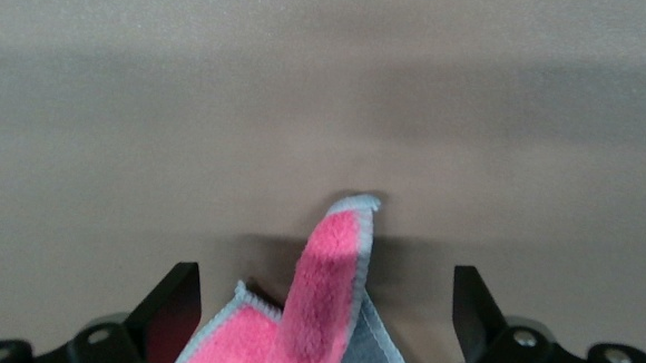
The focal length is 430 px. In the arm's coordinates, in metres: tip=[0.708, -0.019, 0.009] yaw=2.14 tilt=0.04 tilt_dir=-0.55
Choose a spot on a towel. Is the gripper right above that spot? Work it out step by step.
Towel: pixel (321, 296)
Going straight down, the gripper lands at: (330, 275)
Gap right in the image ≈ -0.002 m
Gap up in the image ≈ -0.002 m
Image right, in the arm's axes = (cos(yaw), sin(yaw)) = (cos(2.14), sin(2.14)) = (-0.539, 0.842)
Image up, in the arm's axes = (-sin(yaw), cos(yaw)) = (-0.842, -0.539)
Move = gap right × image right + gap up × image up = -0.002 × (-0.539, 0.842) + (-0.002) × (-0.842, -0.539) = (0.003, -0.001) m
Target = tip + move = (0.708, -0.019) + (0.003, -0.001) = (0.711, -0.020) m
Distance to move = √(0.003² + (-0.001)²) = 0.003 m
Lined up (within 0.02 m)? 0.003 < 0.02, so yes
